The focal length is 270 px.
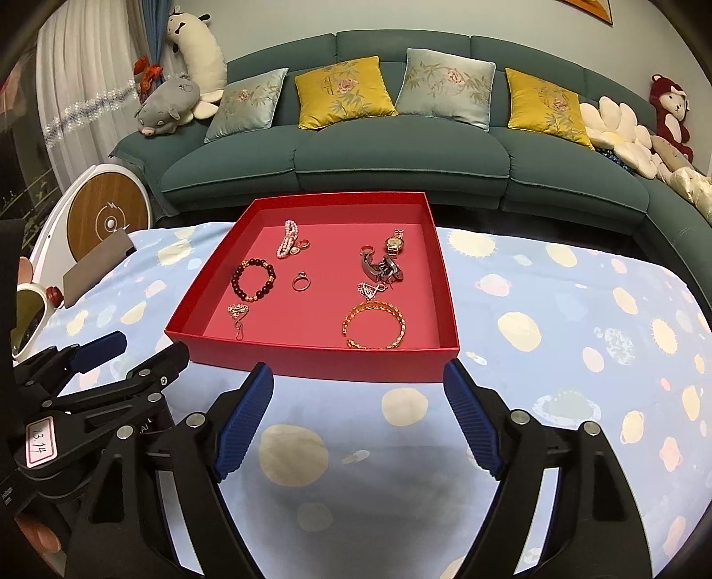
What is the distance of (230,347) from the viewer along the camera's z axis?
191 mm

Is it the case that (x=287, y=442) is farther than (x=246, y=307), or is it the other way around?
(x=246, y=307)

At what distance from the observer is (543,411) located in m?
0.17

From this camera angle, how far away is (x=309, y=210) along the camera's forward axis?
0.37 metres

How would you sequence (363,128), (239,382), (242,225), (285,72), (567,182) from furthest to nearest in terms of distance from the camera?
(285,72)
(363,128)
(567,182)
(242,225)
(239,382)

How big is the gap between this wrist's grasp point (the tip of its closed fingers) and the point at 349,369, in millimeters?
68

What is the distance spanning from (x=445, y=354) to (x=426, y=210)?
21.0cm

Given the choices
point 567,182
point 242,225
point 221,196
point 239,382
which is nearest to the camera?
point 239,382

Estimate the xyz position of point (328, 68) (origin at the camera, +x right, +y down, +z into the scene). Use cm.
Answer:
(-13.2, -103.7, 97.7)

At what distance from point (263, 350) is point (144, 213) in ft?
4.09

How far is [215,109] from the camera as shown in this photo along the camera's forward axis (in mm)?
1109

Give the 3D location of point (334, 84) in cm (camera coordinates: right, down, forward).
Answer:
(-9.5, -89.3, 95.3)

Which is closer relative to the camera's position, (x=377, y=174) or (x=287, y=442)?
(x=287, y=442)

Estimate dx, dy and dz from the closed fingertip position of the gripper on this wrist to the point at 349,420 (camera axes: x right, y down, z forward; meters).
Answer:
(-0.006, 0.061, 0.057)

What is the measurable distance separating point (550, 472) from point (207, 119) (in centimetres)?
173.1

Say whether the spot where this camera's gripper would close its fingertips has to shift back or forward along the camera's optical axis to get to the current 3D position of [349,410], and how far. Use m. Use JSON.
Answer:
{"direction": "forward", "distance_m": 0.063}

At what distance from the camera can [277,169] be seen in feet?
2.76

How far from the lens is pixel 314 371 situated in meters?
0.20

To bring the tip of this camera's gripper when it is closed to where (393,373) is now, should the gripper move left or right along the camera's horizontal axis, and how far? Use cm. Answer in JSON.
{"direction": "right", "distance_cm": 2.6}

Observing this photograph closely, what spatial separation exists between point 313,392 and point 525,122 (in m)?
1.24

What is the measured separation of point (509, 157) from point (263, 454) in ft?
3.08

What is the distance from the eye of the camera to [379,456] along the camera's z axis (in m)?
0.16

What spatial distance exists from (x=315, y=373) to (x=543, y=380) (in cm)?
19.4

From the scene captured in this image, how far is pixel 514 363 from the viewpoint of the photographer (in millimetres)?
203

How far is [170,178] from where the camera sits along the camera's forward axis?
3.068 feet

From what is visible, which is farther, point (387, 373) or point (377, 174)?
point (377, 174)

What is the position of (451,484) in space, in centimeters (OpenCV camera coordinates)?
(6.5, 13.2, 14.2)
